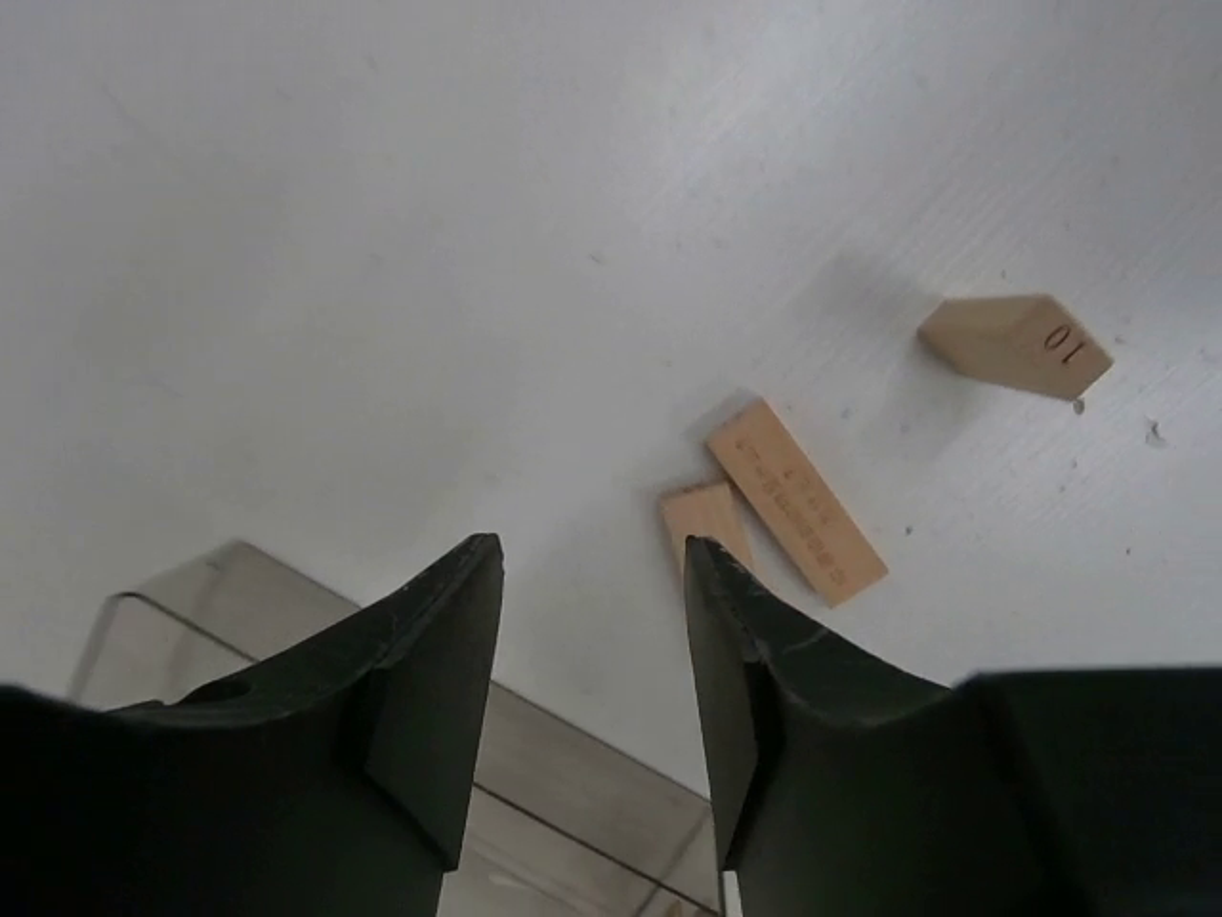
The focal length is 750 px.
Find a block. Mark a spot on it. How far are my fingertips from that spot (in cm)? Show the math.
Where the fingertips would meet: at (586, 550), depth ≈ 14.9 cm
Block: at (753, 447), depth ≈ 25.4 cm
Ahead = object depth − fingertip depth = 25.4 − 14.9 = 10.5 cm
Right of the fingertips ≈ 5.2 cm
Down from the fingertips ≈ -2.3 cm
Distance = √(ahead² + right² + down²) = √(10.5² + 5.2² + (-2.3)²) = 11.9 cm
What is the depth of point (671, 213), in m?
0.25
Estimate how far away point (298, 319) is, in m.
0.27
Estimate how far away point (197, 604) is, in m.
0.30
